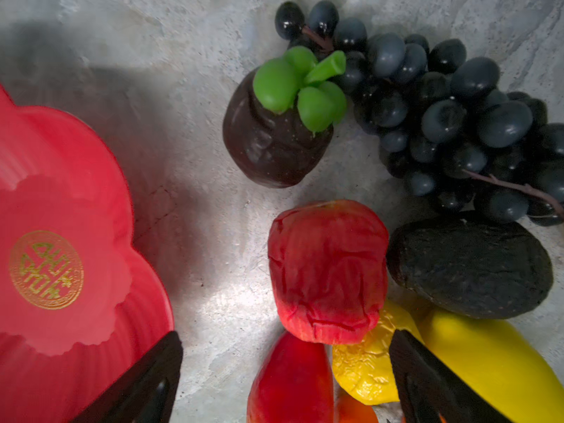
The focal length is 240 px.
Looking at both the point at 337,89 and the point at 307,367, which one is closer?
the point at 337,89

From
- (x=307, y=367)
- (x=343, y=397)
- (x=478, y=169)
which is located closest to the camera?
(x=478, y=169)

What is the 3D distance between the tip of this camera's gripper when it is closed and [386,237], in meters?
0.066

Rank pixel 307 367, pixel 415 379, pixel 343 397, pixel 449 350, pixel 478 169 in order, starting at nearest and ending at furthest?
pixel 415 379
pixel 478 169
pixel 449 350
pixel 307 367
pixel 343 397

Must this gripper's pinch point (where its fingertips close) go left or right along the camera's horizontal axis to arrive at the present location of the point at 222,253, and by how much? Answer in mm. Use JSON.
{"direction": "left", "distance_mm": 44}

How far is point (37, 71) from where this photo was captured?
0.169 meters

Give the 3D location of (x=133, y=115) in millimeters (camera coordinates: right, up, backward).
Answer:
(-104, 63, -169)

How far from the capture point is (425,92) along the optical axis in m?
0.115

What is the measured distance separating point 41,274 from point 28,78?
0.444ft

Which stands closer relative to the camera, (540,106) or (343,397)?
(540,106)

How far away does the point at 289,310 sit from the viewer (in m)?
0.118

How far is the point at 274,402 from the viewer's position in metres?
0.147

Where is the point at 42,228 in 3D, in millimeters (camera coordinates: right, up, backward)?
(-181, -12, -183)

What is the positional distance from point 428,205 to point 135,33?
22.8 cm

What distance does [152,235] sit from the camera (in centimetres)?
18.0

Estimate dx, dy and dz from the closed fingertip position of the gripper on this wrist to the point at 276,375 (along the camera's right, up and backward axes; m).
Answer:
(-0.004, -0.050, -0.059)

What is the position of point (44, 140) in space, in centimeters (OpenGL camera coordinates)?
(-14.1, 4.0, -14.4)

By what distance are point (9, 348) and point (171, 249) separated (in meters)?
0.156

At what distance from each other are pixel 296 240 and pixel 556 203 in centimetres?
11.1

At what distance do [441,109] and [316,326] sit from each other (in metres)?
0.113

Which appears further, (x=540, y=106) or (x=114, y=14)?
(x=114, y=14)

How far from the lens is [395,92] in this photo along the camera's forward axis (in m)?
0.123

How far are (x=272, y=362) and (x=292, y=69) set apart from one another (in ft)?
0.536

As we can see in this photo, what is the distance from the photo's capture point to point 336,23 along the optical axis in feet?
0.457

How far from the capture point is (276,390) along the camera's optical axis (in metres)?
0.150

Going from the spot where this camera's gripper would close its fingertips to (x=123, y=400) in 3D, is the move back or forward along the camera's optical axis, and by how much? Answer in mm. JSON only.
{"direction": "back", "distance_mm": 31}

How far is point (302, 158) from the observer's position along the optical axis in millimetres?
116
